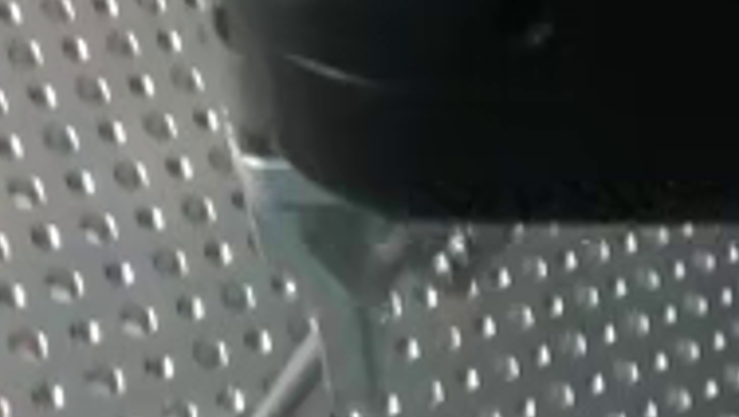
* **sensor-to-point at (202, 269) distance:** 336 mm
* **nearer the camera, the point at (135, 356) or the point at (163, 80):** the point at (135, 356)
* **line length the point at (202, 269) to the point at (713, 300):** 177 mm
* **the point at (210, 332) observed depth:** 326 mm
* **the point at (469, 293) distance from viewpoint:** 365 mm
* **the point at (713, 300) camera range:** 402 mm
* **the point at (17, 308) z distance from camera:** 311 mm
